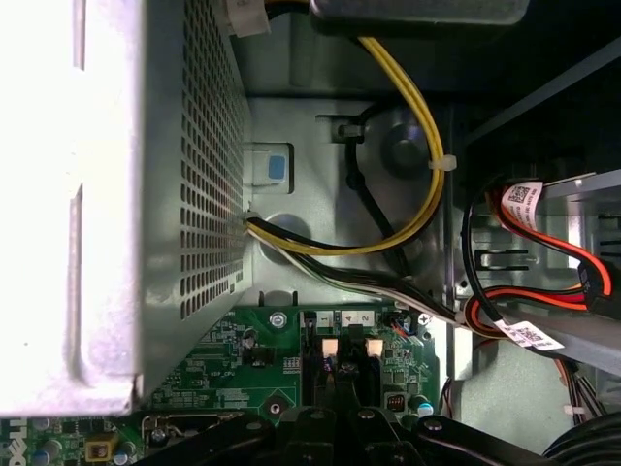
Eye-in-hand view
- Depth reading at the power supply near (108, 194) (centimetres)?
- Around 4.7 cm.
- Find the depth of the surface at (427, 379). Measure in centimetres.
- Around 19.2 cm.
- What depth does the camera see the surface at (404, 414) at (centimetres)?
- Around 18.6 cm.
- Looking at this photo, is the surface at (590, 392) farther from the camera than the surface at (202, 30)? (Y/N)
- Y.
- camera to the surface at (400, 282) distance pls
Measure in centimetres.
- Around 19.0 cm.
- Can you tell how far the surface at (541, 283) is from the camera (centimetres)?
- Around 20.3 cm.
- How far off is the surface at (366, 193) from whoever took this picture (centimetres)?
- Around 20.1 cm.
